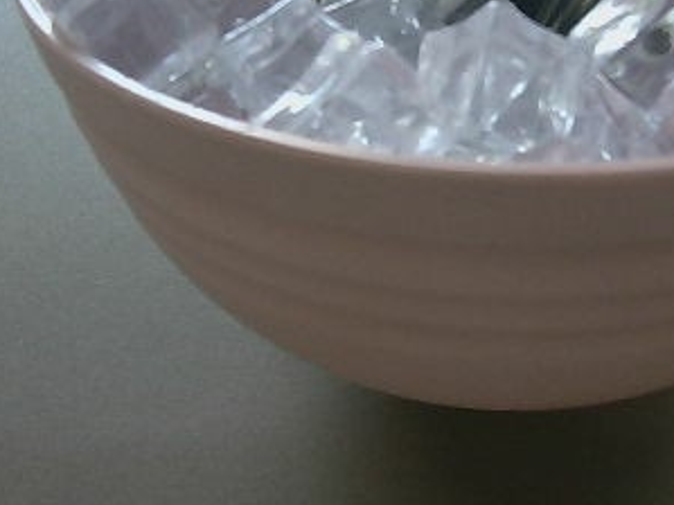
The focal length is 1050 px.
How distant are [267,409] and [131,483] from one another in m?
0.036

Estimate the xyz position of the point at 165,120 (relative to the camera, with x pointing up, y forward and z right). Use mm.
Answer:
(19, 155, -24)

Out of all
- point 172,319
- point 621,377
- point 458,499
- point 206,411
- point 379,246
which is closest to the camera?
point 379,246

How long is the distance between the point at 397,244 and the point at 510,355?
3.1cm

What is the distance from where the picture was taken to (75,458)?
0.261 metres

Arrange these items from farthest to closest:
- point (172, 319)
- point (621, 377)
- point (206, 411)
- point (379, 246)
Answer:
point (172, 319) > point (206, 411) > point (621, 377) > point (379, 246)

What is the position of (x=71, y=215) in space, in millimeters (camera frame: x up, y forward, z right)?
(11, 314, -76)

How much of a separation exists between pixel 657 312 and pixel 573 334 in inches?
0.53

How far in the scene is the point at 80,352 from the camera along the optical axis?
0.282 m

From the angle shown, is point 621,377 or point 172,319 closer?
point 621,377

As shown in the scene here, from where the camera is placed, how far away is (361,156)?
140mm

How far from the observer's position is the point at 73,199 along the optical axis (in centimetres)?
31.8

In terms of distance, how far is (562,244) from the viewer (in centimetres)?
14.6

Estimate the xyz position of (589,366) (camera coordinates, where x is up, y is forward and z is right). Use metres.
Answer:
(-0.019, 0.170, 0.042)

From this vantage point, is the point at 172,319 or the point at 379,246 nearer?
the point at 379,246

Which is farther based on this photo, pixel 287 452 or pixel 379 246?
pixel 287 452

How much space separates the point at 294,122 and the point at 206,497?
99 mm

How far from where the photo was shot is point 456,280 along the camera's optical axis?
153mm

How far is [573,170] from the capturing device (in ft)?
0.450

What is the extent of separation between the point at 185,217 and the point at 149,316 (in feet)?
0.387

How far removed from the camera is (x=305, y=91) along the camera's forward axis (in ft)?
0.669

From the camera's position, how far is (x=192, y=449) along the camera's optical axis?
0.848ft

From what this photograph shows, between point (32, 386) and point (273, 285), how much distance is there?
0.127m
